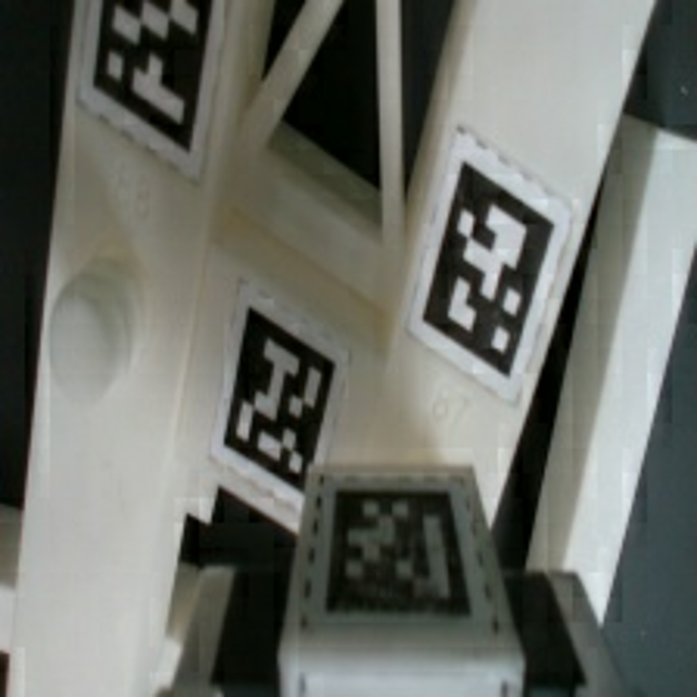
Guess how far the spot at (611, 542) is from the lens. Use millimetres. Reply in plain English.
From the viewpoint of this photo, the spot at (611, 542) is 197 mm away.

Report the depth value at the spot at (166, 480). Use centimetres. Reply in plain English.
From the viewpoint of this photo, the spot at (166, 480) is 11.3 cm away.

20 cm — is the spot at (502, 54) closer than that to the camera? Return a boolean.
True

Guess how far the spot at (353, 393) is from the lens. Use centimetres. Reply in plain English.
The depth of the spot at (353, 393) is 10.9 cm.

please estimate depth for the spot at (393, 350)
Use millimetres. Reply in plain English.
Seen from the camera, the spot at (393, 350) lies at a depth of 106 mm.

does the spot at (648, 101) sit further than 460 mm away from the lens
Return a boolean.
False

